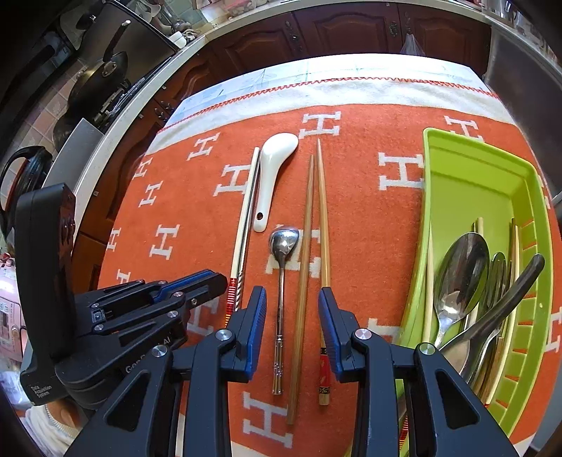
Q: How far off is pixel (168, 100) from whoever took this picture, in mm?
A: 471
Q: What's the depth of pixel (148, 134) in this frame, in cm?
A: 44.1
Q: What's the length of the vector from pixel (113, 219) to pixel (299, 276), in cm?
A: 48.8
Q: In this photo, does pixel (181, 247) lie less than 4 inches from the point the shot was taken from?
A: Nope.
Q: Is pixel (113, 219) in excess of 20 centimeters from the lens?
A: Yep.
